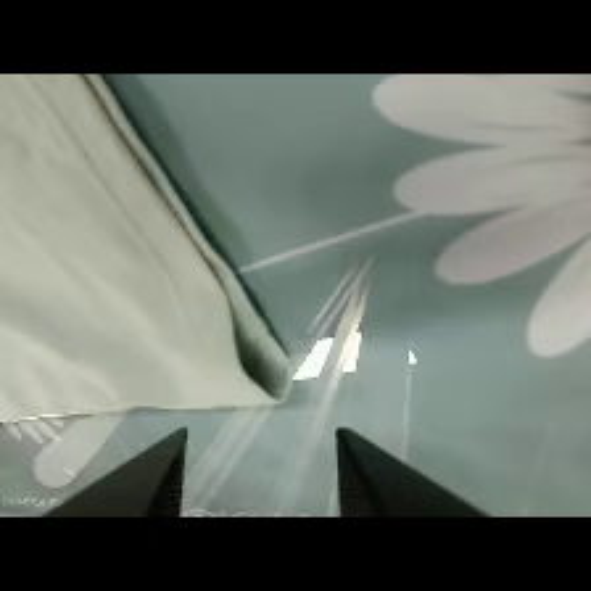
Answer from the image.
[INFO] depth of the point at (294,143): 0.155 m.
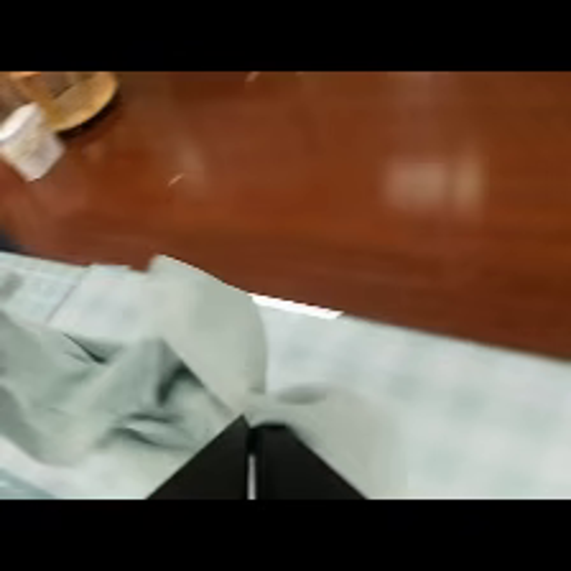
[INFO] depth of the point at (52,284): 1.054 m.
